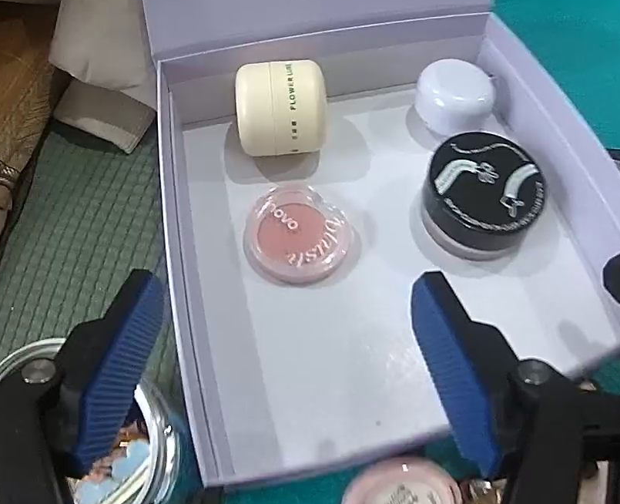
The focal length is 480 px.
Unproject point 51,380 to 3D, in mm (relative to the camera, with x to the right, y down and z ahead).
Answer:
(-45, 25, 75)

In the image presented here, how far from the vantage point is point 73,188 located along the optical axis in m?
0.27

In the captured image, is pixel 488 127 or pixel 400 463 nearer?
pixel 400 463

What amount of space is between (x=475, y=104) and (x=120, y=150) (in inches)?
8.71

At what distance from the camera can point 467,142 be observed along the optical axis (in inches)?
9.36

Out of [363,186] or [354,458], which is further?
[363,186]

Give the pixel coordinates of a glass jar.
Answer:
[142, 488]

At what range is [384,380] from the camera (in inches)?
8.42

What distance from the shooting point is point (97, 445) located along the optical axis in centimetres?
7.5

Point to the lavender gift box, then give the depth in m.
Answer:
(212, 350), 0.217 m

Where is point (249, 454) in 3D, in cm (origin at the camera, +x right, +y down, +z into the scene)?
(-2.5, 9.1, 19.6)

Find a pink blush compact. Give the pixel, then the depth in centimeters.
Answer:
[304, 242], 23.4 centimeters

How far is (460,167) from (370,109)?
8.5 centimetres

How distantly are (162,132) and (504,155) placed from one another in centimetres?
17.7

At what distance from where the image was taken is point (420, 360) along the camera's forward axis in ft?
0.71

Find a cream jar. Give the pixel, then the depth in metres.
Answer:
(281, 111), 0.231 metres

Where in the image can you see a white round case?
(454,103)

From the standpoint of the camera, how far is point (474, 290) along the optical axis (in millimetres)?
233

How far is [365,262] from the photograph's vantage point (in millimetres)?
241

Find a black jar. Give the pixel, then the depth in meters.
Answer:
(485, 196), 0.222 meters

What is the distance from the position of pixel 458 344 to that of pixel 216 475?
0.326 feet

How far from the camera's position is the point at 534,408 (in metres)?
0.07

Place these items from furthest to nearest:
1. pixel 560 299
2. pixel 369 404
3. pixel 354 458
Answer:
pixel 560 299, pixel 369 404, pixel 354 458
